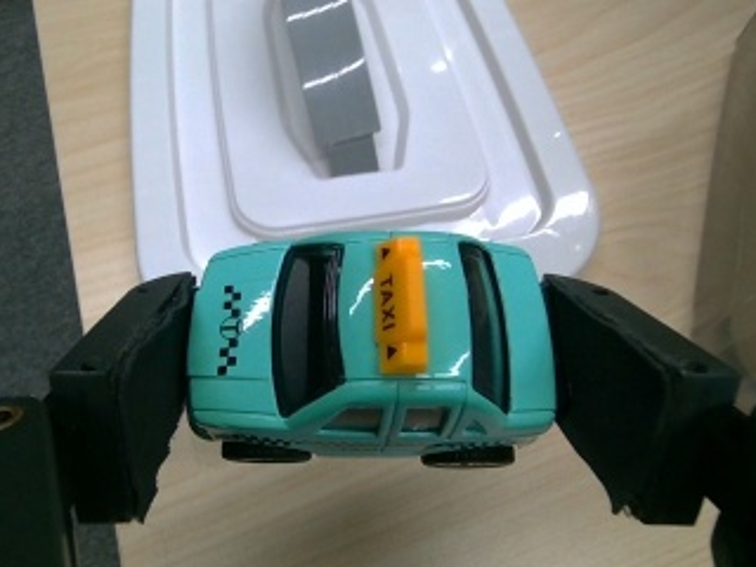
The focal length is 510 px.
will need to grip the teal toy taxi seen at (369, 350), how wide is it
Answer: About 38 millimeters
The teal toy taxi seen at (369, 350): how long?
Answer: About 62 millimeters
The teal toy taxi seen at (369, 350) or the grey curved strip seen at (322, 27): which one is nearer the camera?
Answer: The teal toy taxi
